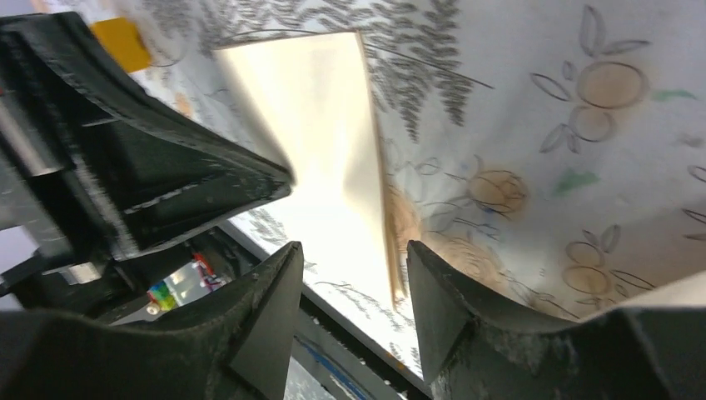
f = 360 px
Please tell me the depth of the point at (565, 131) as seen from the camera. approx. 4 in
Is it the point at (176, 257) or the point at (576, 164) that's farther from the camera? the point at (176, 257)
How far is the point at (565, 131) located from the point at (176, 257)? approx. 15 in
